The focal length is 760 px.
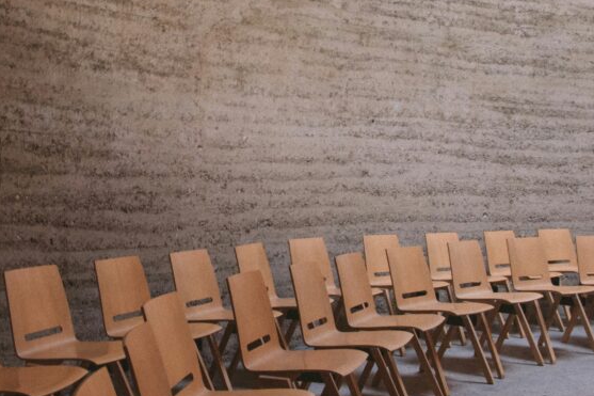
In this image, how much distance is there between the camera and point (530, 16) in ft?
27.6

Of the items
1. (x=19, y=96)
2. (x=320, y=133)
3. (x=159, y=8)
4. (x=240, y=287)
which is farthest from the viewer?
(x=320, y=133)

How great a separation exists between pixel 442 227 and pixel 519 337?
1276 mm

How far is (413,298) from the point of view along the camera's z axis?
5.52m

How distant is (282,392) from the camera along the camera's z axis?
3024 millimetres

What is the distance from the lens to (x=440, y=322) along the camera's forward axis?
471 cm

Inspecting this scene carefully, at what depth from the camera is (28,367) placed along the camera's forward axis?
3464 mm

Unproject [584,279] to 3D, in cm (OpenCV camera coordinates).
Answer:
(259, 73, 727)

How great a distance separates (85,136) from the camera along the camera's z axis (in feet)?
16.7

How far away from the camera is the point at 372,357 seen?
14.5 ft

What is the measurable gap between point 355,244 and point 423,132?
1414 millimetres

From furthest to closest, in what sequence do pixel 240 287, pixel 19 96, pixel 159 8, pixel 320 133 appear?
1. pixel 320 133
2. pixel 159 8
3. pixel 19 96
4. pixel 240 287

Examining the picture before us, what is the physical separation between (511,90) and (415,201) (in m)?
1.76

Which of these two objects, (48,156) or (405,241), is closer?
(48,156)

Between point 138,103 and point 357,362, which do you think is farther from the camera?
point 138,103

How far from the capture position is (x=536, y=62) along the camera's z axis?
846 centimetres

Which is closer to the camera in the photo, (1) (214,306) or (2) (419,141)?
(1) (214,306)

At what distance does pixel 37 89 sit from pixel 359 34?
347 centimetres

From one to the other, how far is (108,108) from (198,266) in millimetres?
1382

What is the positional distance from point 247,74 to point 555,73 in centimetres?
388

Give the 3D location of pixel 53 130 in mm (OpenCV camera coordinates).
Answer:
(-1613, -447, 4867)

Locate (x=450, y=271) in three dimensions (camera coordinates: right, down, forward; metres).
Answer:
(1.27, 0.61, 6.55)

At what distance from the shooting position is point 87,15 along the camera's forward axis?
5159 mm
